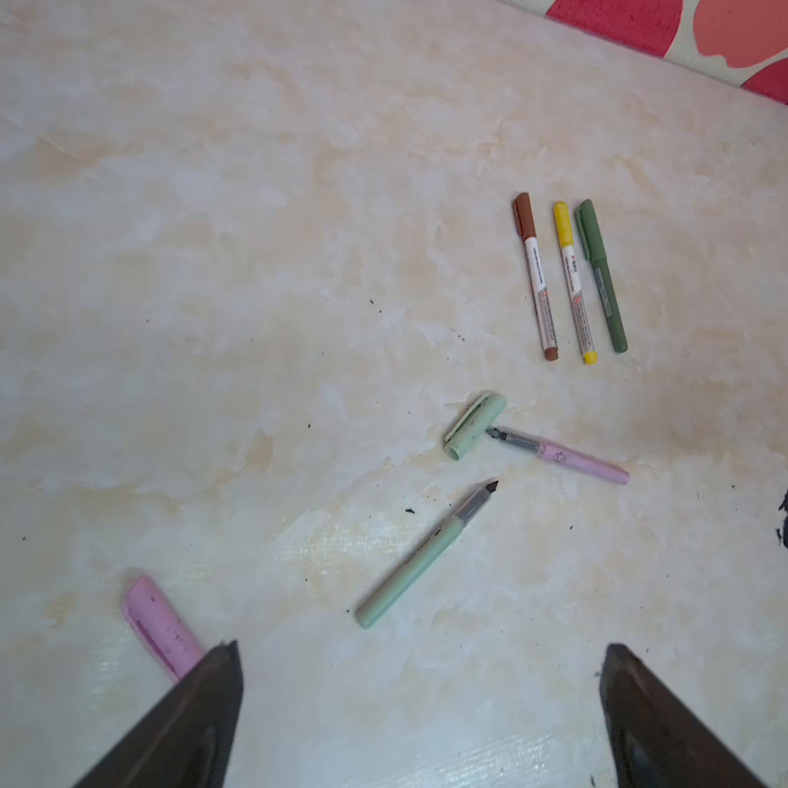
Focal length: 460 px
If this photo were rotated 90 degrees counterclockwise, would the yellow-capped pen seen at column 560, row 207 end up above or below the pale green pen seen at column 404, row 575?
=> Above.
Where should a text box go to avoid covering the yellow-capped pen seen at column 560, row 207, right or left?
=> Left.
